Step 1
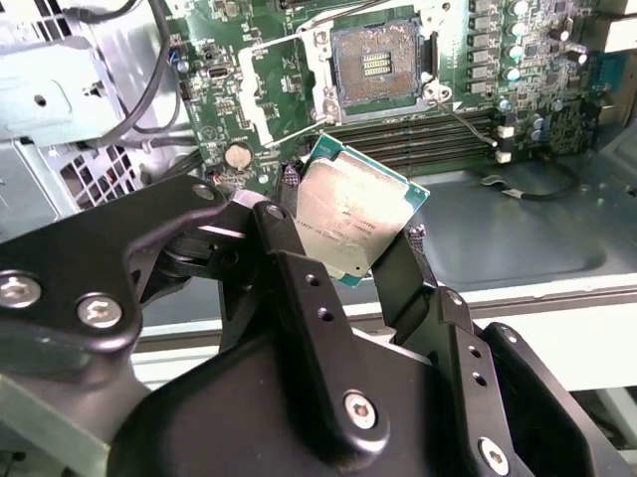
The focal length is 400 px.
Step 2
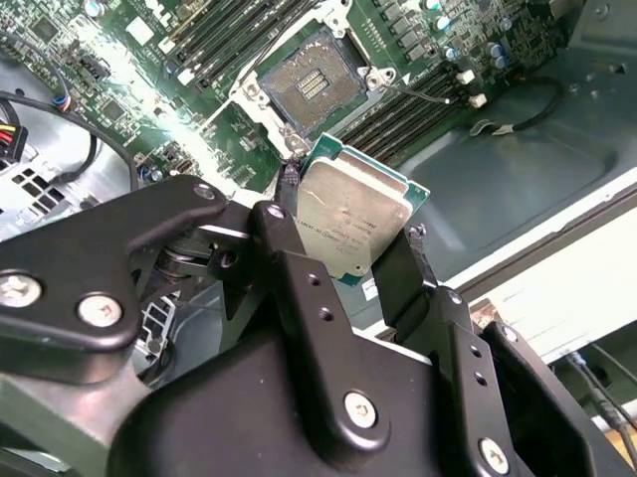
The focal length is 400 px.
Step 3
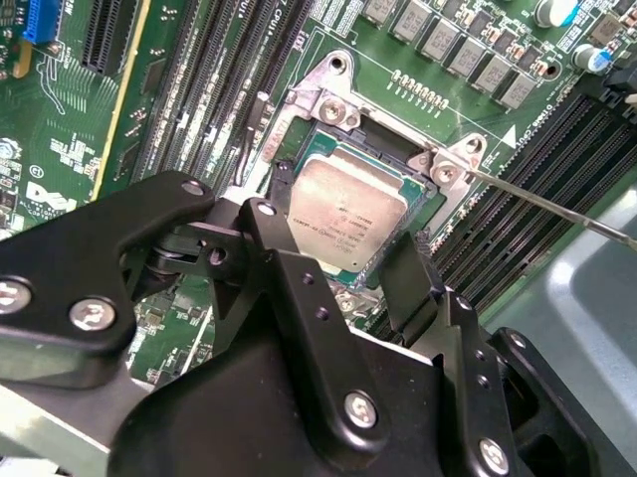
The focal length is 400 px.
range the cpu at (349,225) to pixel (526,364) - 0.074 m.
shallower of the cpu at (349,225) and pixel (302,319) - Pixel (302,319).
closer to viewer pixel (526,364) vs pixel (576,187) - Pixel (526,364).
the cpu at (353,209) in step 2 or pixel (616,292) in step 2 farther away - Pixel (616,292) in step 2.
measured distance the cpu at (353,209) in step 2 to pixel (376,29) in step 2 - 0.175 m.
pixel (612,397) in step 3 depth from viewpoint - 0.126 m.
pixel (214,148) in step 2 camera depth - 0.294 m.
